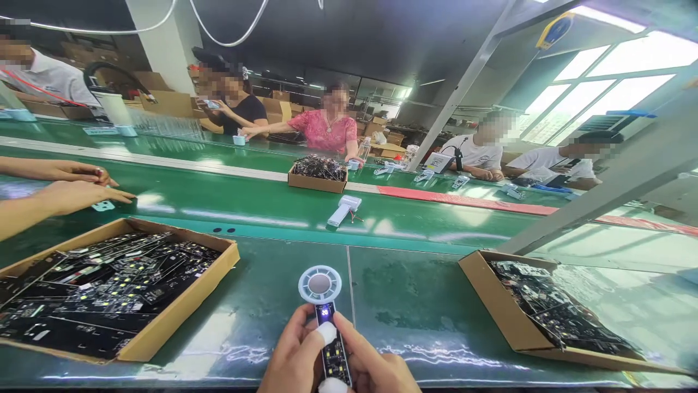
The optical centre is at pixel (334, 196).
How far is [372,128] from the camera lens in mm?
3991

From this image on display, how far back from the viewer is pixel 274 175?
2.123ft

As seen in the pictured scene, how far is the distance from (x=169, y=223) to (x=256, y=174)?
0.326 meters

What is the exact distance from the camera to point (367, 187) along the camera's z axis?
0.728m

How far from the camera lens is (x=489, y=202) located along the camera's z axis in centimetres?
83.3

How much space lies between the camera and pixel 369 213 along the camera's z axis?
55.1 cm

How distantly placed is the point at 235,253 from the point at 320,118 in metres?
1.173

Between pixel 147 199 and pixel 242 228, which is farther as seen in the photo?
pixel 147 199

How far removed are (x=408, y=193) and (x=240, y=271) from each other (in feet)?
2.204

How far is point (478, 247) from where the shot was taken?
497mm

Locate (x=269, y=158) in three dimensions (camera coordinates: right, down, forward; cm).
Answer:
(-48.3, -37.9, 127.6)

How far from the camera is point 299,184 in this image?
619 mm

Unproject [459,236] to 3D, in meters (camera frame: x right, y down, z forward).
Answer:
(0.385, 0.160, 0.529)

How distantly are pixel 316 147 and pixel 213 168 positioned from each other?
0.683 m

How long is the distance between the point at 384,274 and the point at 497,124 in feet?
4.707

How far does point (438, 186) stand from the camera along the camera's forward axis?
4.306 feet

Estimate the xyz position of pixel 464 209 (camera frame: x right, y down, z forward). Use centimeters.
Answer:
(53.1, 7.0, 70.0)

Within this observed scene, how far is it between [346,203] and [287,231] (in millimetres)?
199

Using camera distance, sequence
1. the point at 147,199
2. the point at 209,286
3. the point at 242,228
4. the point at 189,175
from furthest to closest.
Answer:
the point at 189,175 > the point at 147,199 > the point at 242,228 > the point at 209,286

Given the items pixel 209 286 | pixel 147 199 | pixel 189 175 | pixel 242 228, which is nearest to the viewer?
pixel 209 286

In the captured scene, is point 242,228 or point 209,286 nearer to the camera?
point 209,286

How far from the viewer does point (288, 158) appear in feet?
4.135
